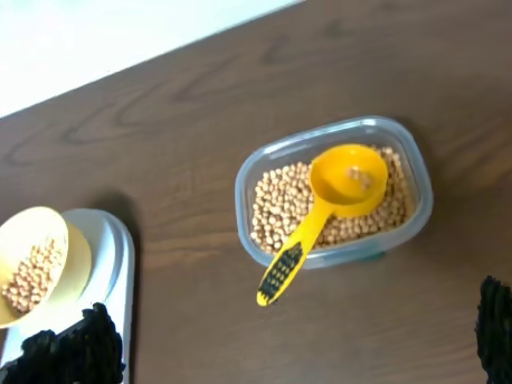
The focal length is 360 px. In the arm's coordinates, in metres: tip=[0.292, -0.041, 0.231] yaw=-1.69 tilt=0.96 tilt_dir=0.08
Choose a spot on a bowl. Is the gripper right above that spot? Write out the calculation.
Bowl: pixel (38, 223)
Where the gripper would land: (364, 377)
Offset right in the picture: about -0.321 m
Offset up in the picture: about 0.145 m
Picture right, in the arm's axes = (cos(yaw), sin(yaw)) = (cos(-1.69), sin(-1.69)) = (-0.119, -0.993)
Picture up, in the arm's axes = (-sin(yaw), cos(yaw)) = (0.993, -0.119)
Move = offset right * picture right + offset up * picture up = -0.321 * (-0.119, -0.993) + 0.145 * (0.993, -0.119) = (0.182, 0.301) m
Target = tip + move = (0.292, -0.041) + (0.182, 0.301) = (0.474, 0.260) m
Length of the move = sqrt(0.182^2 + 0.301^2) = 0.352 m
Lined up (within 0.02 m)? 0.352 >= 0.02, so no
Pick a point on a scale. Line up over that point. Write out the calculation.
Scale: pixel (111, 283)
Where the gripper would land: (364, 377)
Offset right in the picture: about -0.248 m
Offset up in the picture: about 0.087 m
Picture right, in the arm's axes = (cos(yaw), sin(yaw)) = (cos(-1.69), sin(-1.69)) = (-0.119, -0.993)
Picture up, in the arm's axes = (-sin(yaw), cos(yaw)) = (0.993, -0.119)
Move = offset right * picture right + offset up * picture up = -0.248 * (-0.119, -0.993) + 0.087 * (0.993, -0.119) = (0.116, 0.236) m
Target = tip + move = (0.292, -0.041) + (0.116, 0.236) = (0.408, 0.195) m
Length of the move = sqrt(0.116^2 + 0.236^2) = 0.263 m
Lined up before the move (within 0.02 m)? 0.263 >= 0.02, so no
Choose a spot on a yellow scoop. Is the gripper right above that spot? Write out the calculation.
Yellow scoop: pixel (349, 169)
Where the gripper would land: (364, 377)
Offset right in the picture: about 0.007 m, after correcting for the viewing angle (in raw pixels, the point is left of the landing spot)
Offset up in the picture: about 0.165 m
Picture right, in the arm's axes = (cos(yaw), sin(yaw)) = (cos(-1.69), sin(-1.69)) = (-0.119, -0.993)
Picture up, in the arm's axes = (-sin(yaw), cos(yaw)) = (0.993, -0.119)
Move = offset right * picture right + offset up * picture up = 0.007 * (-0.119, -0.993) + 0.165 * (0.993, -0.119) = (0.163, -0.027) m
Target = tip + move = (0.292, -0.041) + (0.163, -0.027) = (0.455, -0.068) m
Length of the move = sqrt(0.163^2 + (-0.027)^2) = 0.165 m
Lined up (within 0.02 m)? 0.165 >= 0.02, so no
